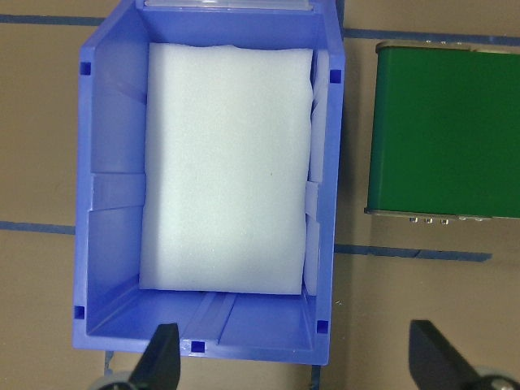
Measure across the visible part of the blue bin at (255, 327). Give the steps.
Physical span ≈ 19.5 cm
Edges: (78, 169), (337, 183)
Span in pixels = sqrt((337 - 78)^2 + (183 - 169)^2) = 259 px
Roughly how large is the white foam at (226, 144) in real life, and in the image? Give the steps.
Physical span ≈ 24.8 cm
Edges: (221, 291), (231, 46)
Span in pixels = sqrt((231 - 221)^2 + (291 - 46)^2) = 245 px
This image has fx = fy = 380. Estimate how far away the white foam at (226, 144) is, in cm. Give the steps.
Distance from the camera = focal length * physical span / span in pixels = 380 * 24.8 / 245 = 38.5 cm
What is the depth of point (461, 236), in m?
0.404
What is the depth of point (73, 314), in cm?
29.1
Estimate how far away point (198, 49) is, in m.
0.380
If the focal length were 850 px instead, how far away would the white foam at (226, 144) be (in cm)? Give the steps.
Distance from the camera = focal length * physical span / span in pixels = 850 * 24.8 / 245 = 86.0 cm
